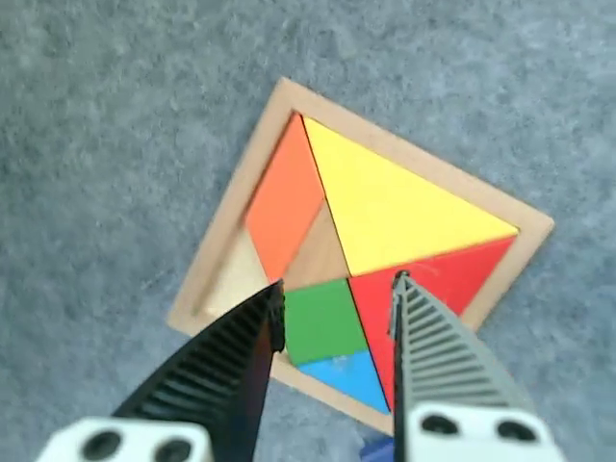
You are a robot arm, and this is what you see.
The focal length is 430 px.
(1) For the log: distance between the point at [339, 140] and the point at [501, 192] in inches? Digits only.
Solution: 2.6
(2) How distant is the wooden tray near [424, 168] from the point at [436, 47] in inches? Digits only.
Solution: 1.8
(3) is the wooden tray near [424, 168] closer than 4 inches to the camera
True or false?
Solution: False.
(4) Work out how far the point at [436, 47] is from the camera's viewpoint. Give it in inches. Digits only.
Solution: 6.4
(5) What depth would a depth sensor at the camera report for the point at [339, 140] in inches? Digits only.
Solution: 6.6
